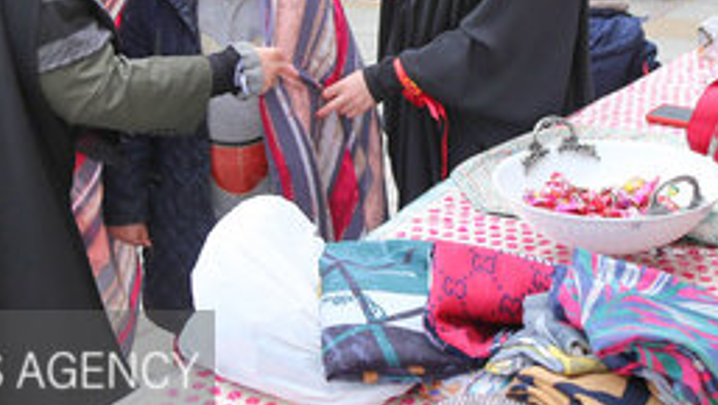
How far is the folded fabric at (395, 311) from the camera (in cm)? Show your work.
Endpoints: (321, 361), (477, 361)
Physical size ≈ 23.6 cm
Size in the image = 477 - 321 = 156 px
Focal length ≈ 1090 px
Distance = focal length · physical size / size in the image = 1090 · 23.6 / 156 = 164.9 cm
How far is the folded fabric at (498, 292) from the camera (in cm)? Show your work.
Endpoints: (431, 256), (551, 286)
Physical size ≈ 19.2 cm
Size in the image = √((551 - 431)² + (286 - 256)²) = 124 px
Distance = focal length · physical size / size in the image = 1090 · 19.2 / 124 = 168.8 cm
